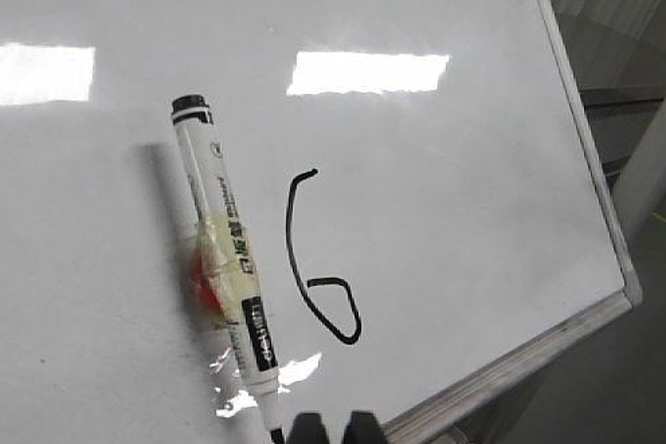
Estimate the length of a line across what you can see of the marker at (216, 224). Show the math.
Actual size ≈ 11.9 cm
Endpoints: (187, 95), (256, 401)
Apparent size = √((256 − 187)² + (401 − 95)²) = 314 px
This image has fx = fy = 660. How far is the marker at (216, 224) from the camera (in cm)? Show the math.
Distance = focal length × actual size ÷ apparent size = 660 × 11.9 ÷ 314 = 25.0 cm
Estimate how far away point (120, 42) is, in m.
0.27
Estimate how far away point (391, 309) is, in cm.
34.9
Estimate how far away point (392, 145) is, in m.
0.38
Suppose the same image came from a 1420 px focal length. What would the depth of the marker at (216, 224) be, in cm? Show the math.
Distance = focal length × actual size ÷ apparent size = 1420 × 11.9 ÷ 314 = 53.8 cm
